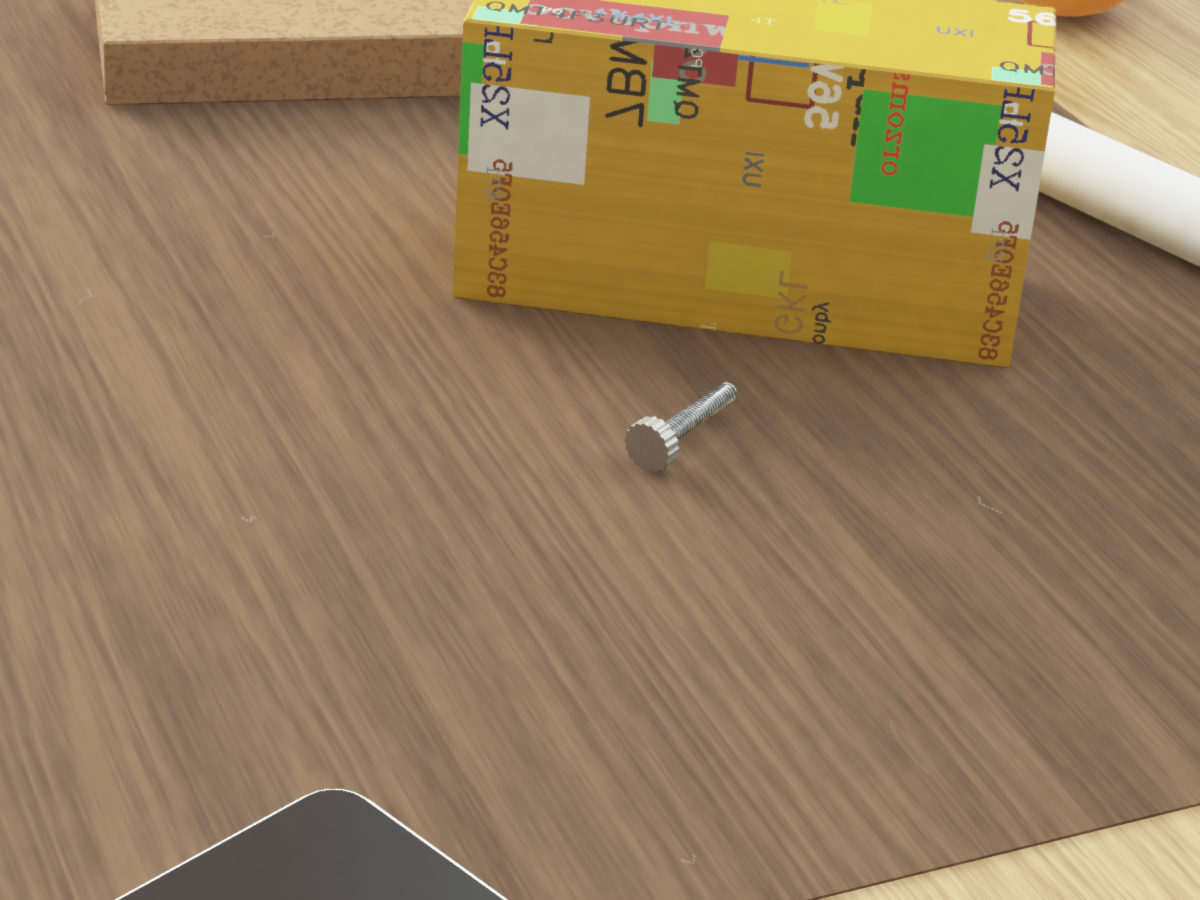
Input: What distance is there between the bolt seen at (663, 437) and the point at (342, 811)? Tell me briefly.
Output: Approximately 17.0 centimetres.
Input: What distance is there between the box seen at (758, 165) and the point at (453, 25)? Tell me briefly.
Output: Approximately 18.9 centimetres.
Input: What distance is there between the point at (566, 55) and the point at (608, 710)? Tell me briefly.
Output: Approximately 20.8 centimetres.
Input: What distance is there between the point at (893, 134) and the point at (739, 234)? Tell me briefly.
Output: Approximately 5.4 centimetres.
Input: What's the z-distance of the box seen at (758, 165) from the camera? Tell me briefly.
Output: 75.7 centimetres from the camera.
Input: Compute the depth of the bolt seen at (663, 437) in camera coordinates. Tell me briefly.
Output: About 71.1 centimetres from the camera.
